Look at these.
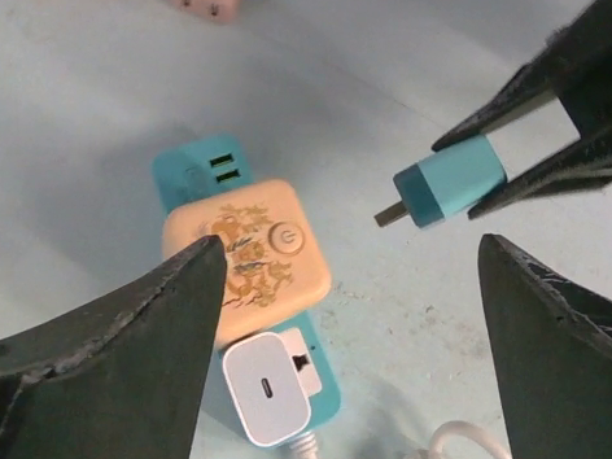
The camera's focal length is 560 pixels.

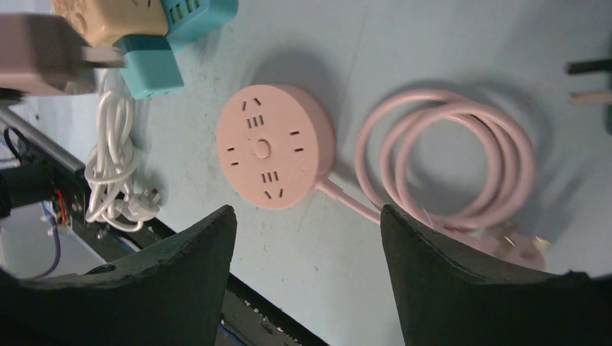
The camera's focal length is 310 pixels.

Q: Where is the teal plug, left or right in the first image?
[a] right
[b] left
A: [a]
